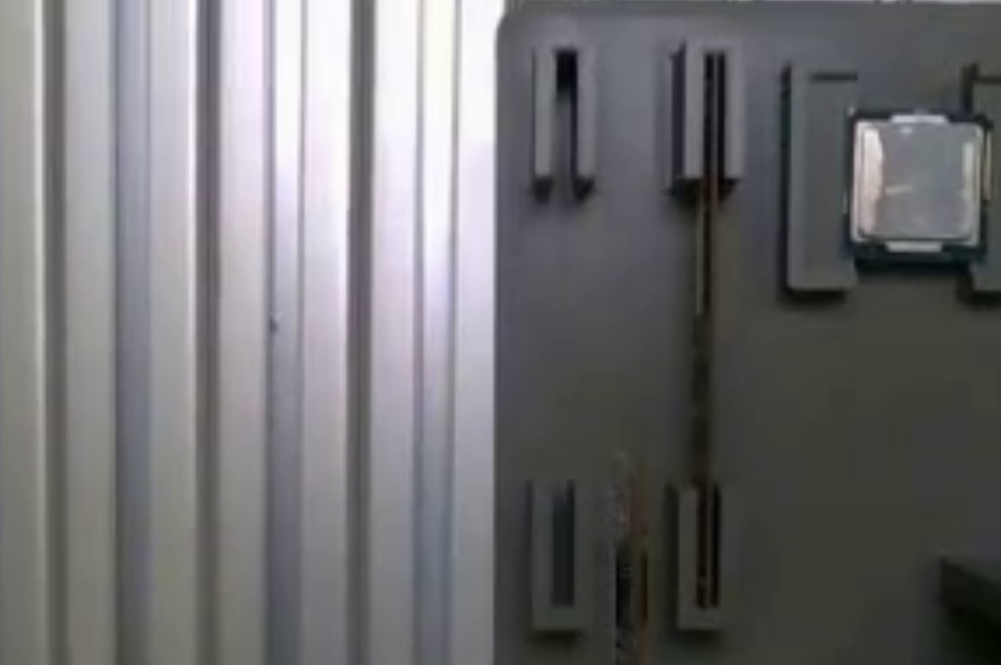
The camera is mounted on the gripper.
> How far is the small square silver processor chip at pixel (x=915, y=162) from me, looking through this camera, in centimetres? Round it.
around 34 centimetres
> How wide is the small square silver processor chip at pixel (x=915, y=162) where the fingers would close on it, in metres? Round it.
around 0.03 metres
